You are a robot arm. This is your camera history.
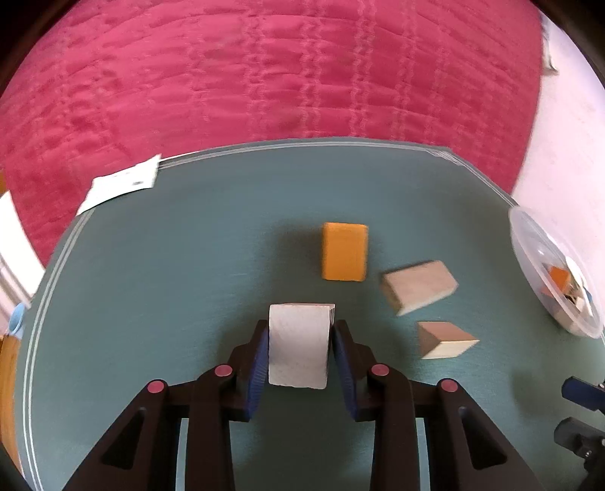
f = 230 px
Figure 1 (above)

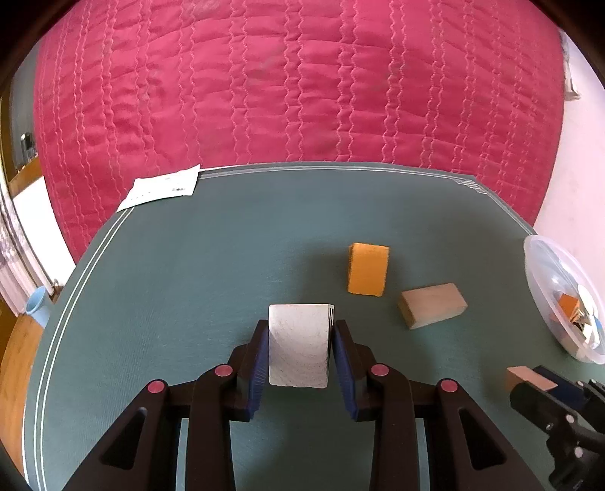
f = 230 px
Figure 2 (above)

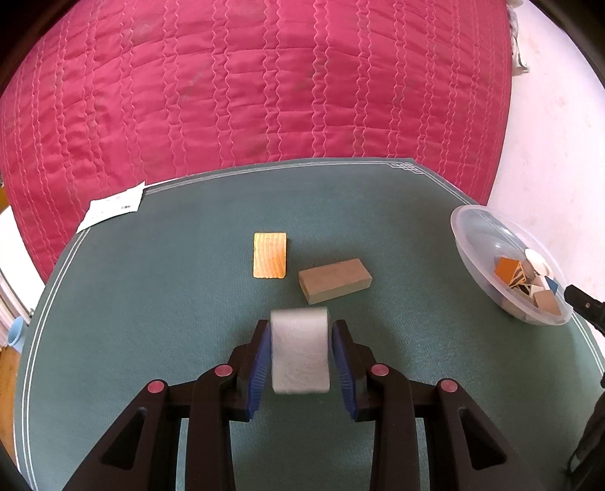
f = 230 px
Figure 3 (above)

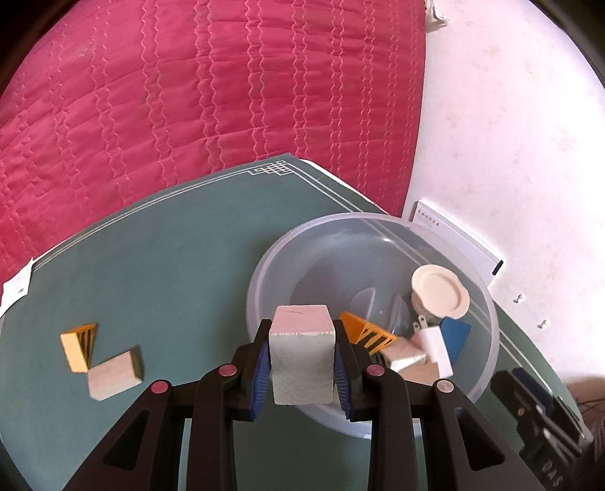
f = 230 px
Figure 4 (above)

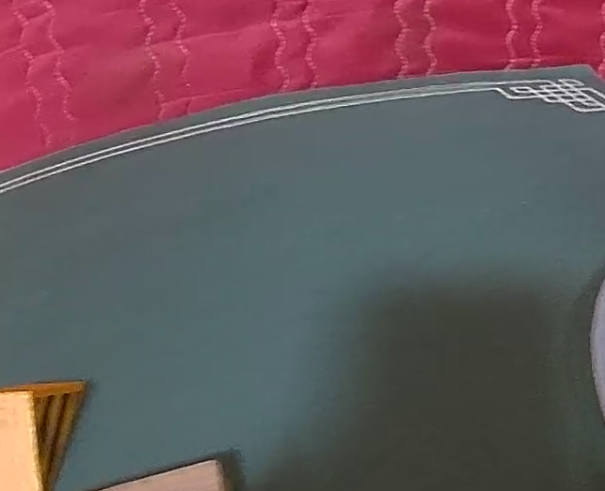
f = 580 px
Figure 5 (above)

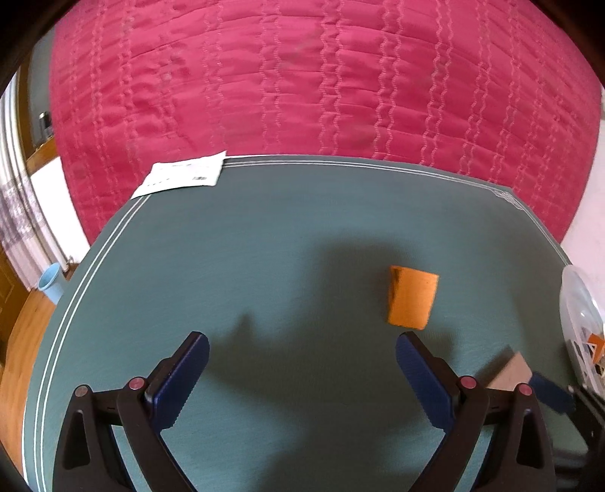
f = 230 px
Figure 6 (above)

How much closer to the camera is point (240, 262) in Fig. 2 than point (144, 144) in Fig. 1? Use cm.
10.0cm
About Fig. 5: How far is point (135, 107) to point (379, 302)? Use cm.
30.7cm
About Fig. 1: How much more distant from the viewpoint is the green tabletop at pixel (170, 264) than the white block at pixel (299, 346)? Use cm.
6.6cm
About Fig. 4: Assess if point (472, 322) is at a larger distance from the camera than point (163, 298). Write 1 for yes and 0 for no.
0
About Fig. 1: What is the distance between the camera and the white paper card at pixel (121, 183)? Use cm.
26.8cm
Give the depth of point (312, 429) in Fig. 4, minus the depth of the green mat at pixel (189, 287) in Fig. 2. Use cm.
-5.4cm
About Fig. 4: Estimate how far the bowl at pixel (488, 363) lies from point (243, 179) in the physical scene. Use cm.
43.7cm
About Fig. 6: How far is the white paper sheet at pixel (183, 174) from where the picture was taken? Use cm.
31.3cm
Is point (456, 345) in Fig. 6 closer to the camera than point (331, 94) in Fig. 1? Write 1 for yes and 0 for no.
1
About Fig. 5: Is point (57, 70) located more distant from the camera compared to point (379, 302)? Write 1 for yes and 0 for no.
1
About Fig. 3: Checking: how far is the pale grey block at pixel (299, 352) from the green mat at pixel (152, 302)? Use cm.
16.3cm
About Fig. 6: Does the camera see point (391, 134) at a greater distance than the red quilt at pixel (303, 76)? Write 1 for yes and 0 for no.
1
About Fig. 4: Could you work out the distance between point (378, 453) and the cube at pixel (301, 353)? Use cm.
6.5cm
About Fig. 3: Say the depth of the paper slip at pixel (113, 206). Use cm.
31.9cm
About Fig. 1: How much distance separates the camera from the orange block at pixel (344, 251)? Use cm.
16.6cm
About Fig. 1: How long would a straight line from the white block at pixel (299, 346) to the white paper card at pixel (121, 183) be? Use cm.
36.8cm
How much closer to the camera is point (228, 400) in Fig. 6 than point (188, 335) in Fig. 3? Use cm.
4.6cm
